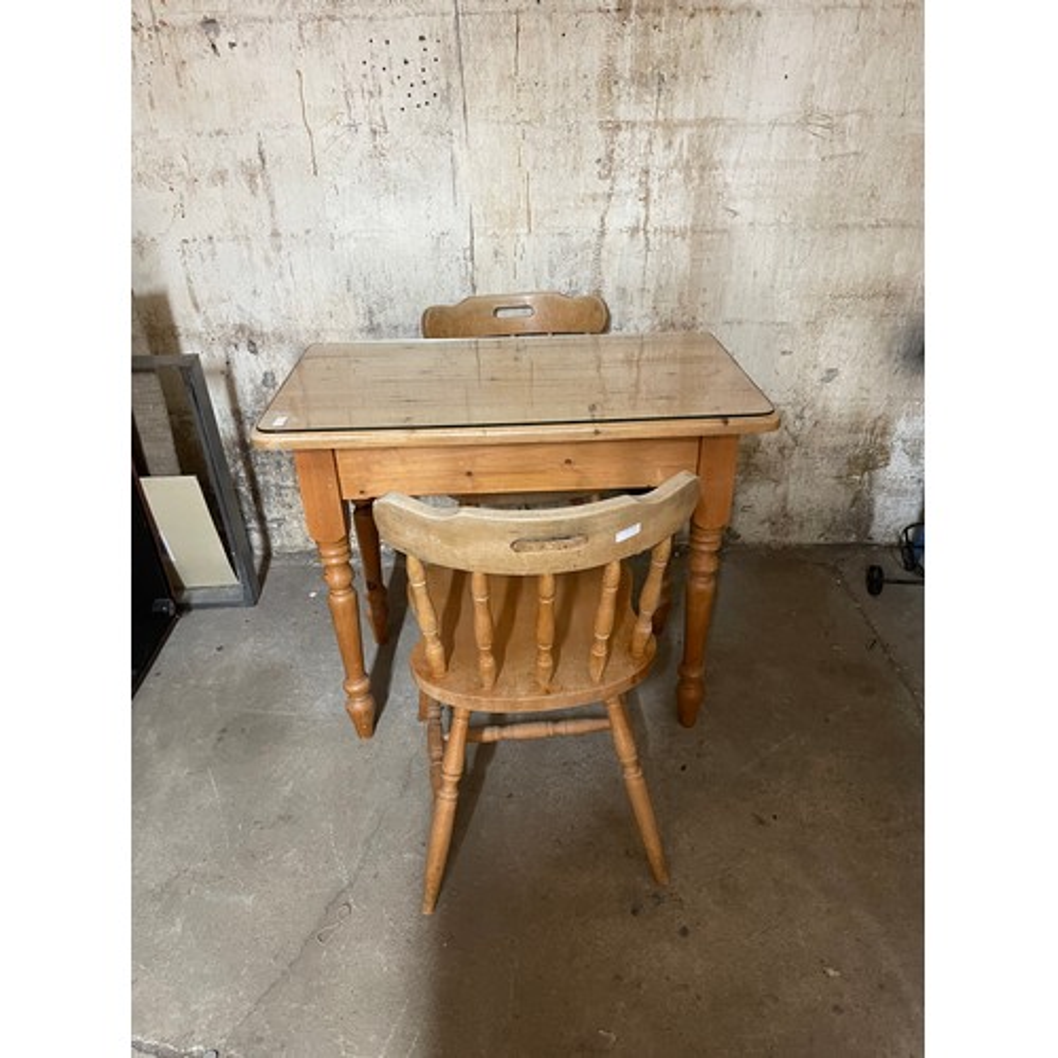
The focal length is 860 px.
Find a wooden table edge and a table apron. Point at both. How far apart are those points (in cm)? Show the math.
Wooden table edge: pixel (521, 432), depth ≈ 146.4 cm
Table apron: pixel (513, 466), depth ≈ 152.5 cm
Offset across the image ≈ 5.5 cm
Depth offset = 152.5 − 146.4 = 6.1 cm
Straight-line distance = √(offset across the image² + depth offset²) = √(5.5² + 6.1²) = 8.2 cm
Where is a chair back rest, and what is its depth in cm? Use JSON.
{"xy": [540, 557], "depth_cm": 120.8}
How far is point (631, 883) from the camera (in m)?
1.565
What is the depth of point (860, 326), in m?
2.221
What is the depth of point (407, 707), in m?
1.957
